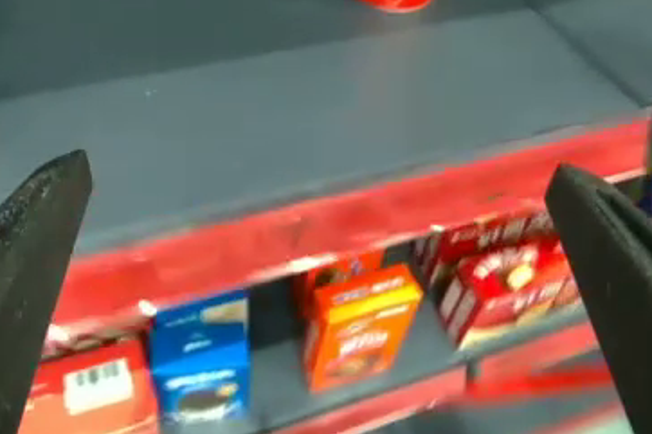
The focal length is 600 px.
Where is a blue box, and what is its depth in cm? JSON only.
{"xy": [197, 350], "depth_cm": 58.0}
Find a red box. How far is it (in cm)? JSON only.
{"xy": [510, 283], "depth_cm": 68.0}
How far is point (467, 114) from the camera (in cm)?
38.6
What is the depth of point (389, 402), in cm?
72.3
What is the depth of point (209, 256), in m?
0.319
